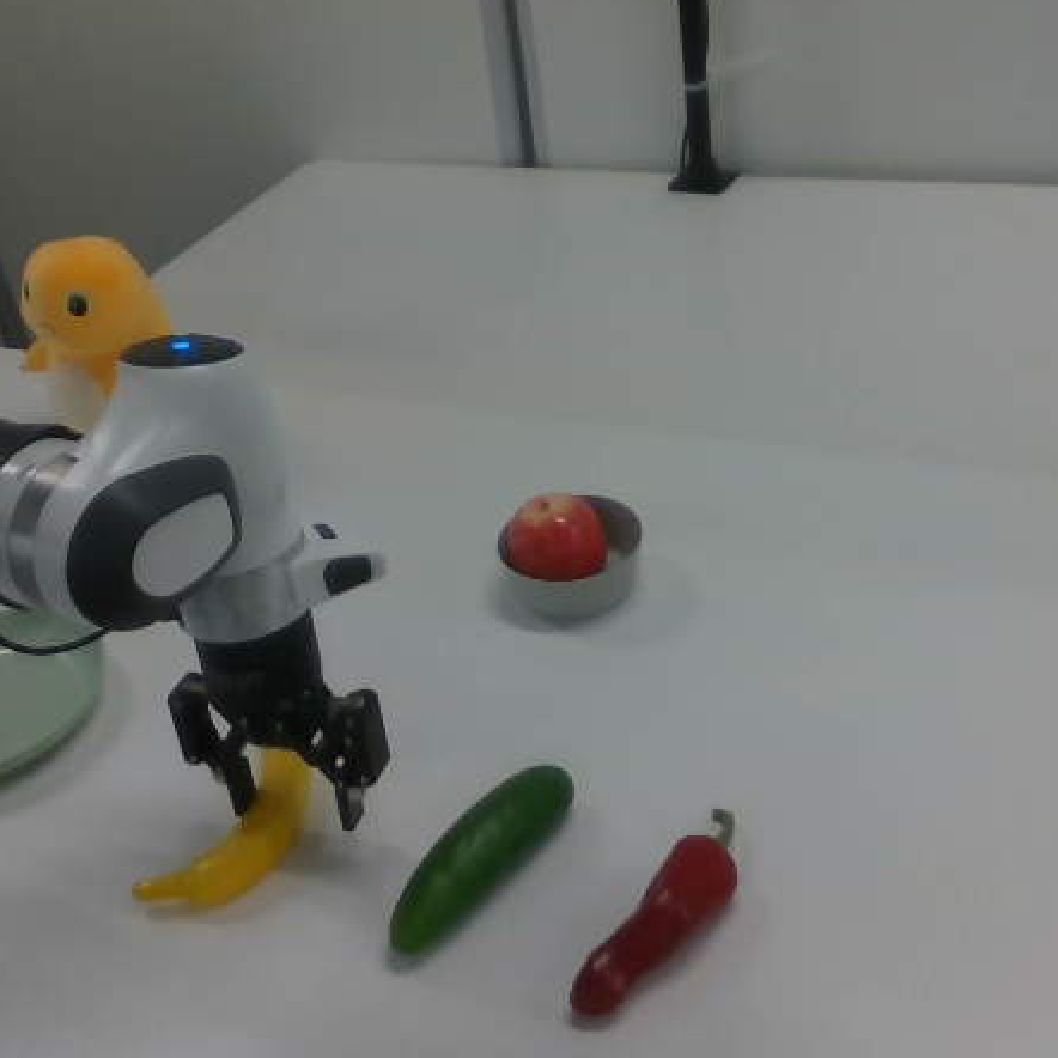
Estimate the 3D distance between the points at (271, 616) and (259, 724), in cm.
10.7
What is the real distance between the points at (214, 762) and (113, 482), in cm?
28.7
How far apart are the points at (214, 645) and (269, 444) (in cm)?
13.9
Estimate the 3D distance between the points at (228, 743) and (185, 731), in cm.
3.5
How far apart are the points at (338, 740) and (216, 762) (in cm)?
8.9
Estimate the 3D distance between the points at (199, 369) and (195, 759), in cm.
31.2
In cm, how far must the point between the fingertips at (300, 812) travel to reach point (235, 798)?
4.5
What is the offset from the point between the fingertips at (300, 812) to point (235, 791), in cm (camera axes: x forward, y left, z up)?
-0.4, 4.3, 1.6
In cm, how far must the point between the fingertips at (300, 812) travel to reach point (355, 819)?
4.7
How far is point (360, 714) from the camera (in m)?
0.912
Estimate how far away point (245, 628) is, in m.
0.864
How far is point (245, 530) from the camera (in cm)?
83.9
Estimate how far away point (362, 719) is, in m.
0.915
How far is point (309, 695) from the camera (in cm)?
91.6
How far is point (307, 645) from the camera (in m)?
0.907
